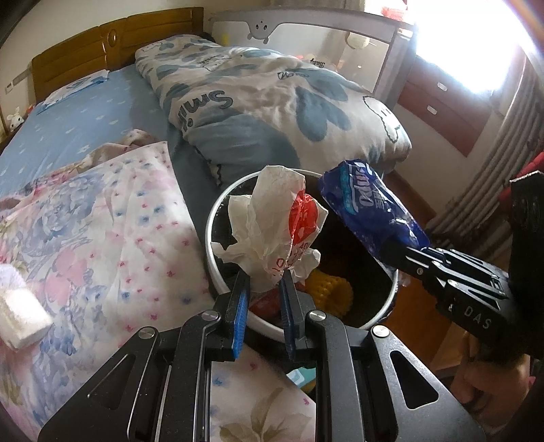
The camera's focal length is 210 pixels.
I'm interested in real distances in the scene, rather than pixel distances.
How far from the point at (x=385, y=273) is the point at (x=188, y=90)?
Approx. 55.7cm
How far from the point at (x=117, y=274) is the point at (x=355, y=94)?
Approx. 59.5cm
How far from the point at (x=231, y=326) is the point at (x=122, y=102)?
Approx. 100.4cm
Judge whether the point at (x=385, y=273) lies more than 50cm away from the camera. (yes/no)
No
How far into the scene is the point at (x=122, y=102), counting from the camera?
Approx. 64.8cm
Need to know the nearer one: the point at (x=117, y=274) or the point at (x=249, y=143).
The point at (x=117, y=274)
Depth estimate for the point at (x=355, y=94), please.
Approx. 42.4cm
